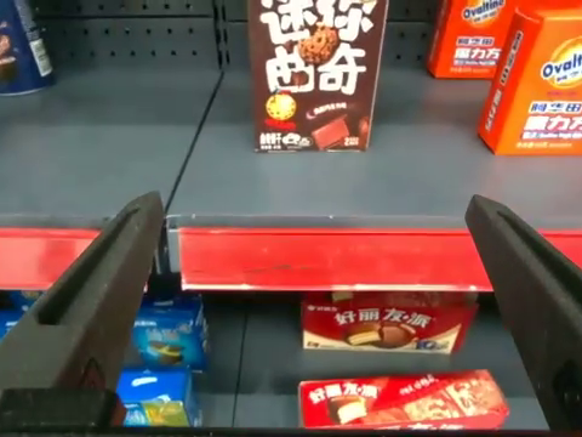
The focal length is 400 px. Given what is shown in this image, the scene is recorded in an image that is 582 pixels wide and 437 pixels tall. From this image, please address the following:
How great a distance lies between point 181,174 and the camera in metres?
0.300

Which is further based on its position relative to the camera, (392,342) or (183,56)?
(392,342)

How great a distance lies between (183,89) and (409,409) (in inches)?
18.11

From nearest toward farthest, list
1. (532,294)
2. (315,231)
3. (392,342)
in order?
(532,294) → (315,231) → (392,342)

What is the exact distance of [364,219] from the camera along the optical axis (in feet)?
0.841

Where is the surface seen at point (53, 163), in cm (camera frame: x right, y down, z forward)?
(-19.0, -4.4, 31.3)

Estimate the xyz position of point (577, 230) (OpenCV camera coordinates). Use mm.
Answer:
(185, 7, 252)

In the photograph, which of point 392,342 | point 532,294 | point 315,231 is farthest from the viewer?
point 392,342

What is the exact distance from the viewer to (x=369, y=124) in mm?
317

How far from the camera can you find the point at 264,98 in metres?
0.304

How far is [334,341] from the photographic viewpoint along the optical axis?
657mm

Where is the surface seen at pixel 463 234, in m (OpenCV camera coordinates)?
(0.110, 0.011, 0.251)

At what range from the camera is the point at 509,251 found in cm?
10.1

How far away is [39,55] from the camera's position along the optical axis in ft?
1.382

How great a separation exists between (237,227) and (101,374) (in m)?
0.179

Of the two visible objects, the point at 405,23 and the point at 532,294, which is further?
the point at 405,23

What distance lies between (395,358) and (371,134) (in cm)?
44.1

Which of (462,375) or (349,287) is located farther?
(462,375)

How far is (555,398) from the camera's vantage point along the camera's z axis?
0.268ft

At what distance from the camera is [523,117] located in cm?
30.1

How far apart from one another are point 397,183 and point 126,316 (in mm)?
230

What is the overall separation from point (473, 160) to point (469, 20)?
8.07 inches

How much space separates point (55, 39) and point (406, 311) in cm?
60.4
